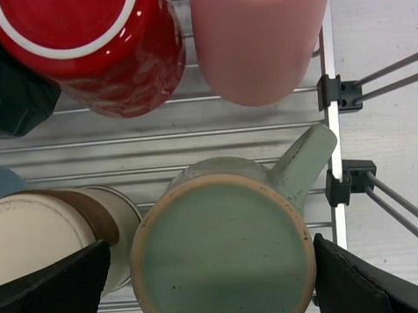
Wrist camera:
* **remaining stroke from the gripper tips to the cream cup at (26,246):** 1.1 cm.
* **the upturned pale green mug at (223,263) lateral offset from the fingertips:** 0.6 cm to the right.
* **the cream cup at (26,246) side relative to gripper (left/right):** Left.
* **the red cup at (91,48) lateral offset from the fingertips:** 5.3 cm to the left.
